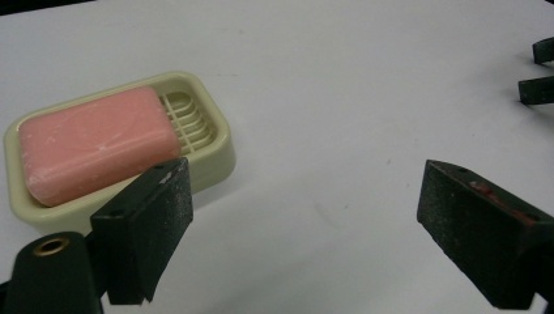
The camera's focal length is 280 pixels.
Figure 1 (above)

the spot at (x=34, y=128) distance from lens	0.156 m
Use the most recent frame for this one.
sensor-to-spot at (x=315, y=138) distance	0.224 m
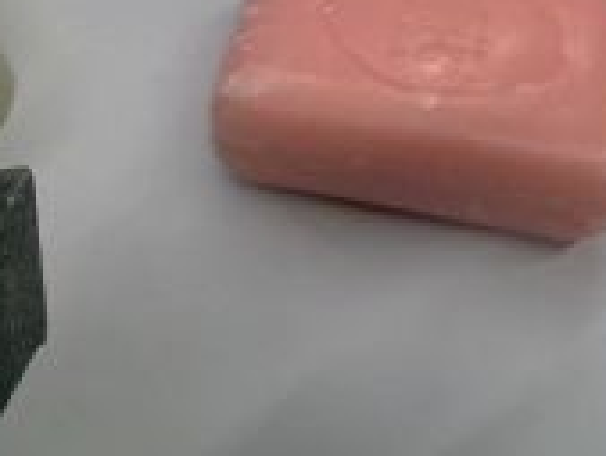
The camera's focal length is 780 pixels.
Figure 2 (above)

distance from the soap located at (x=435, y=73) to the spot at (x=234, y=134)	0.037 m
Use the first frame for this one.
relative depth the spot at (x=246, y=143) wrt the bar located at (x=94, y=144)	0.062 m
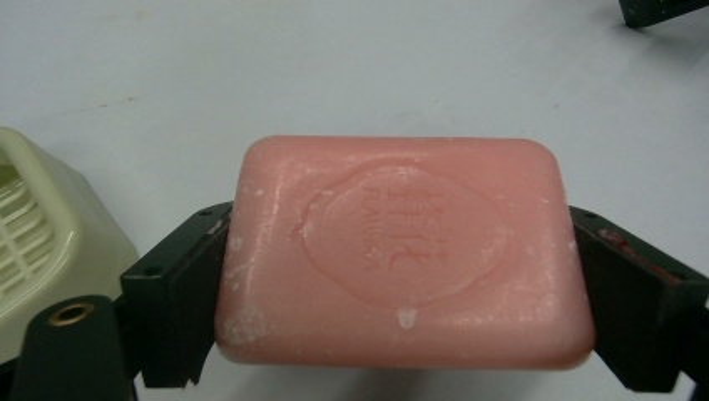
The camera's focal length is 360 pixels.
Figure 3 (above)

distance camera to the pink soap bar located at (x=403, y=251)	0.073 m
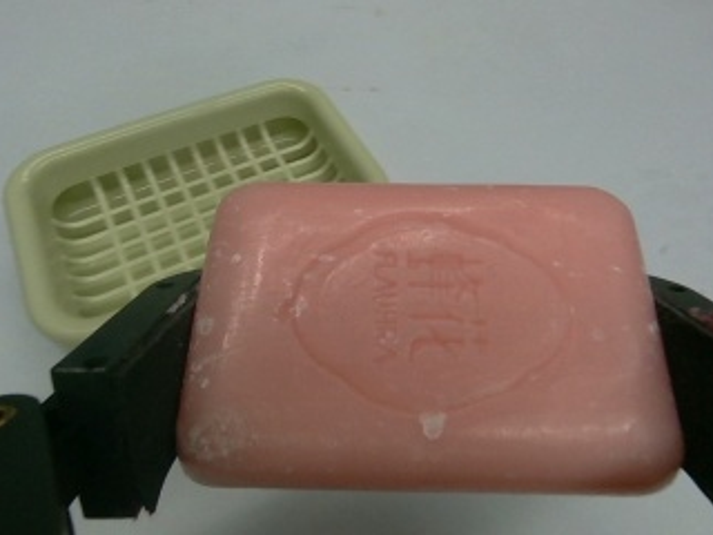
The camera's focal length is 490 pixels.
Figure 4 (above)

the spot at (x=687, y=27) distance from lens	0.286 m
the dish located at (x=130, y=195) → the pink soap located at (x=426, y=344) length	0.154 m
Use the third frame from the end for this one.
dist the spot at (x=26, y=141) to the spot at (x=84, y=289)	0.038 m
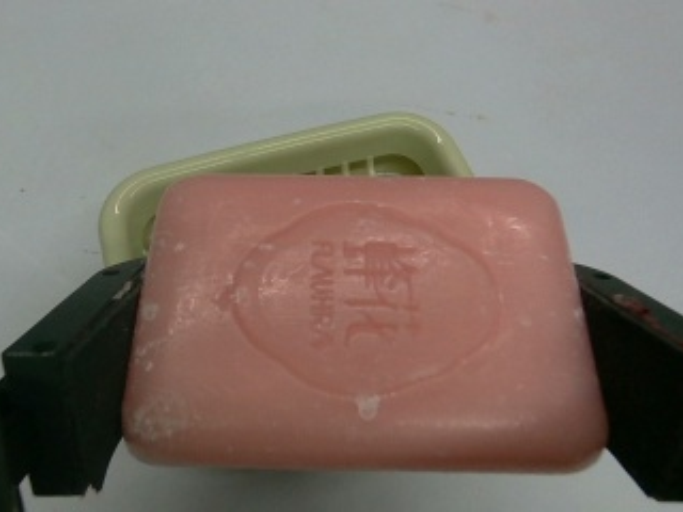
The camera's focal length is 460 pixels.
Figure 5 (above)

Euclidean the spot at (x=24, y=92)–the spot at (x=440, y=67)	0.190 m
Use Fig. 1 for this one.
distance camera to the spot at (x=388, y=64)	0.286 m
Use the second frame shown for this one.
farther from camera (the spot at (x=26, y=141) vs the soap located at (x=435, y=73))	the spot at (x=26, y=141)
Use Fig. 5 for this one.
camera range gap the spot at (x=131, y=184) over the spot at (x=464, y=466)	0.073 m
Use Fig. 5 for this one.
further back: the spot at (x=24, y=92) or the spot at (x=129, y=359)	the spot at (x=24, y=92)
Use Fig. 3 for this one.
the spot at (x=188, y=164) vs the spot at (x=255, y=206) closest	the spot at (x=255, y=206)
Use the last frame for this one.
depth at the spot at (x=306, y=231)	0.079 m
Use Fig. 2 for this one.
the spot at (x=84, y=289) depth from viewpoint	0.148 m
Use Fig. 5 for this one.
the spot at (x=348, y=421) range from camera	0.067 m
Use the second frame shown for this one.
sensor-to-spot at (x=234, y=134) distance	0.139 m
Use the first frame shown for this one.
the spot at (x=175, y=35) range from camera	0.287 m
